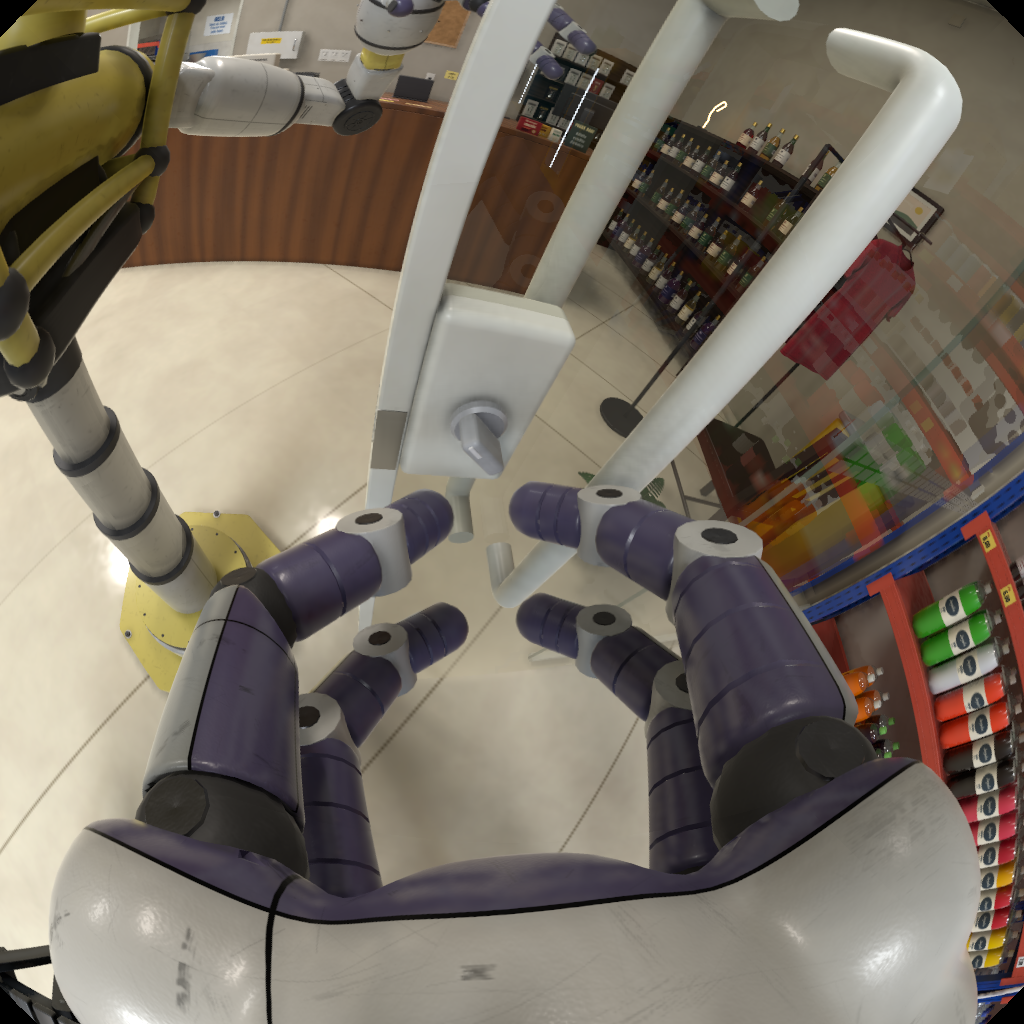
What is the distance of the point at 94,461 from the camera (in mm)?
388

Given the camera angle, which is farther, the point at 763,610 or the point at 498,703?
the point at 498,703

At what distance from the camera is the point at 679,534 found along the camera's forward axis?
0.119m

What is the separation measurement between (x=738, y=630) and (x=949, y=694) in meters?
1.755

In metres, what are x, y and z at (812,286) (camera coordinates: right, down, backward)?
(0.103, -0.077, -0.103)

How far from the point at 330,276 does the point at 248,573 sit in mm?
2465

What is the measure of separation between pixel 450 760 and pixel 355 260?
249.6 centimetres

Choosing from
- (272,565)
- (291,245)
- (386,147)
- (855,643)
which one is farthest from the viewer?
(291,245)

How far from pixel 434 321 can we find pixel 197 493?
1412mm

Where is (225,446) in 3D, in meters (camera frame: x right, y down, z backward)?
(-1.032, -0.236, -1.261)

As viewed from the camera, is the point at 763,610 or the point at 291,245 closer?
the point at 763,610

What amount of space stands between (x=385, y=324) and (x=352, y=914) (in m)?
2.166

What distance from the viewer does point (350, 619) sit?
3.770 feet

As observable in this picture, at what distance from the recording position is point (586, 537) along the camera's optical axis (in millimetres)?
161

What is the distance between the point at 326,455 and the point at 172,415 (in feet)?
2.277

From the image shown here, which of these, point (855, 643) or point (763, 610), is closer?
point (763, 610)

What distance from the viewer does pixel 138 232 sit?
290 mm

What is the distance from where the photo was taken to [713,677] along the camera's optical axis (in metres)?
0.071

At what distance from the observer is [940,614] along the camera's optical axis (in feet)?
2.863

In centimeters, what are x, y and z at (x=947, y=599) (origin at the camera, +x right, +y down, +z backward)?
(149.6, 30.0, -86.4)

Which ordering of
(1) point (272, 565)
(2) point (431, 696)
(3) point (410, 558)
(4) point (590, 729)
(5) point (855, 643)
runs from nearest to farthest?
(1) point (272, 565) → (3) point (410, 558) → (2) point (431, 696) → (4) point (590, 729) → (5) point (855, 643)

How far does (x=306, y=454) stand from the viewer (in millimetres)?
1369

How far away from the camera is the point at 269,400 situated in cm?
142.3
